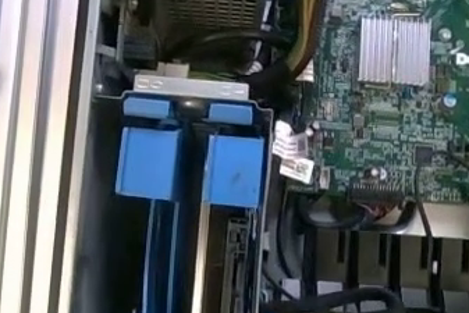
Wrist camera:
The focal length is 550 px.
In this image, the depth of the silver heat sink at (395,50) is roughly 33.5 cm.
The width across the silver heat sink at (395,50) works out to 4.2 cm.
